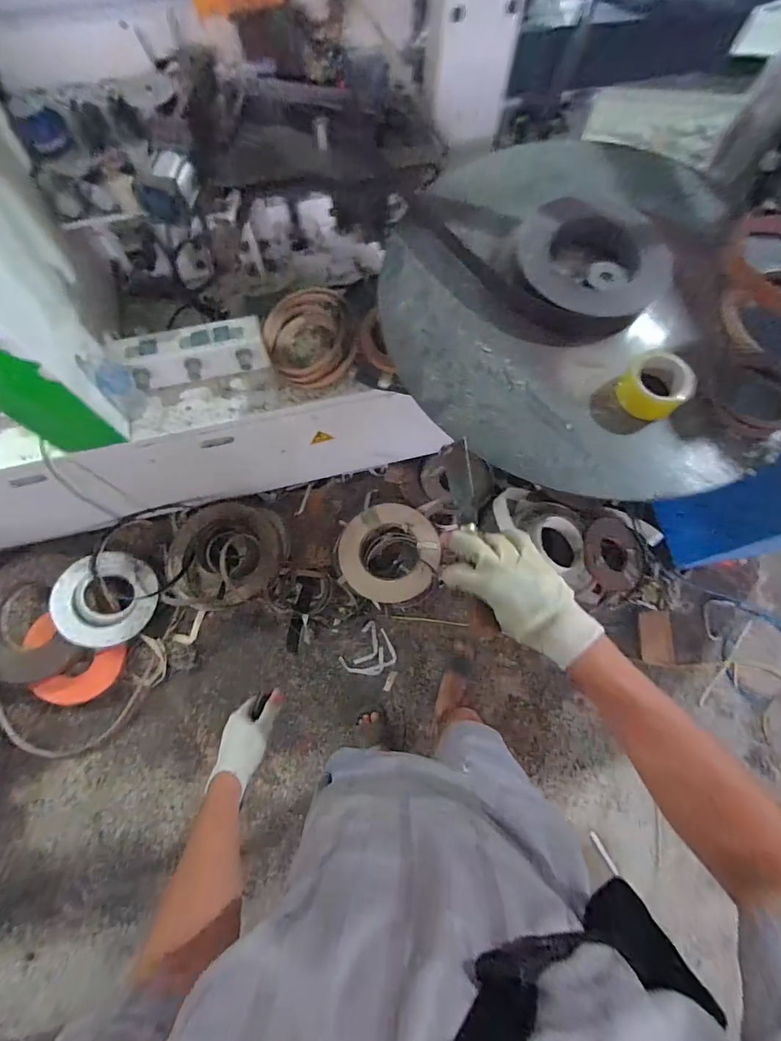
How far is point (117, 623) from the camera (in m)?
1.382
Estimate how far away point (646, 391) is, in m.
0.693
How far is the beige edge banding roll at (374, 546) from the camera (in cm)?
154.3
